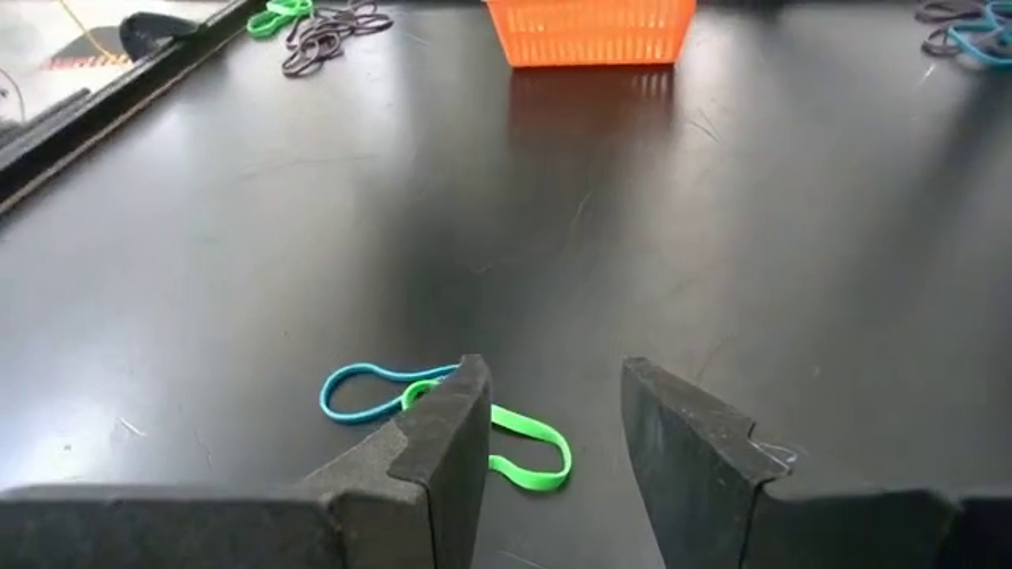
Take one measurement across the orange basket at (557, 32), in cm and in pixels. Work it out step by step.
Actual size ≈ 12.9 cm
Opposite edges: (498, 33), (685, 33)
Size in pixels = 685 - 498 = 187 px
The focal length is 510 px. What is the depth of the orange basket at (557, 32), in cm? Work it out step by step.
Distance = focal length · actual size / size in pixels = 510 · 12.9 / 187 = 35.2 cm
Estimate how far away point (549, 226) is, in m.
0.27
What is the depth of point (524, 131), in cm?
33.2
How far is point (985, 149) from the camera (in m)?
0.27
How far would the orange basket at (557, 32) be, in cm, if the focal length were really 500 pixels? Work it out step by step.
Distance = focal length · actual size / size in pixels = 500 · 12.9 / 187 = 34.5 cm
